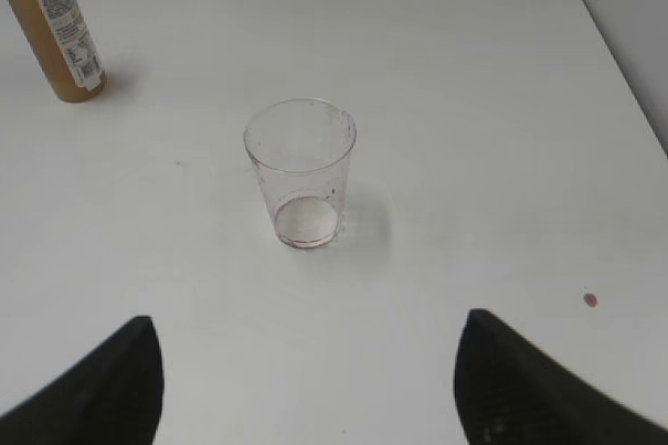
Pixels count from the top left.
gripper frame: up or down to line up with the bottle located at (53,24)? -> Up
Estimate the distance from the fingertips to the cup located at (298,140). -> 30.0 cm
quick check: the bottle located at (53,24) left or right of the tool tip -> Left
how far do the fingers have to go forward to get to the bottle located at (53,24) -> 39.1 cm
